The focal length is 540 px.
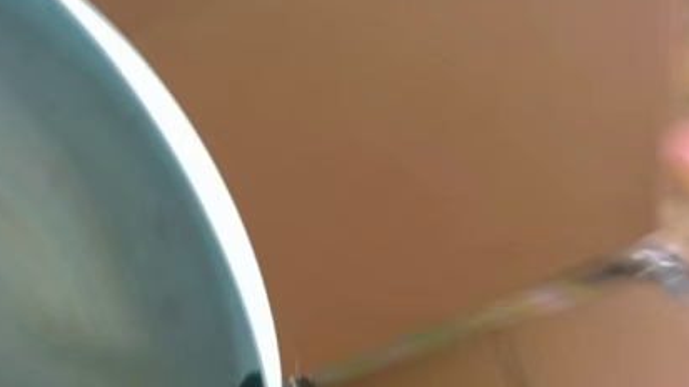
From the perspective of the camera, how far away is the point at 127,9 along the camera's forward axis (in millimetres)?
446

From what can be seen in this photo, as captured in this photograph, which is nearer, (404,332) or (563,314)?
(404,332)

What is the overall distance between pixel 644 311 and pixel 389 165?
2.023 ft

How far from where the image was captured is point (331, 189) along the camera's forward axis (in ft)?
2.06

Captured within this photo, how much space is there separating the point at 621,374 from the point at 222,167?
28.77 inches

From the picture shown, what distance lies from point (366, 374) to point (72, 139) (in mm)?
966

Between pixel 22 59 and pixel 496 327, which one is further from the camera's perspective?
pixel 496 327

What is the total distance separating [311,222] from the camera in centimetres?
66.5

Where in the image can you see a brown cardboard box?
[466,107]

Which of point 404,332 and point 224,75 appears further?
point 404,332

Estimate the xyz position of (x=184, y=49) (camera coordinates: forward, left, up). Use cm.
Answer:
(48.1, 14.6, 13.1)

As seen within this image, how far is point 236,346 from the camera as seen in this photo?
0.324 feet

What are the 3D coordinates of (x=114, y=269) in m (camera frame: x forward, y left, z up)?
(0.100, 0.045, -0.015)

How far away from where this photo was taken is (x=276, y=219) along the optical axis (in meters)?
0.65

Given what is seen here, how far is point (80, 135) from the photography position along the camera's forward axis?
0.10m

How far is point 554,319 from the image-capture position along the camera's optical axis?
0.99 meters

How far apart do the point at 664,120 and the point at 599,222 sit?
16.1 cm

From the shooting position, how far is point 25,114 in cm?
9.6
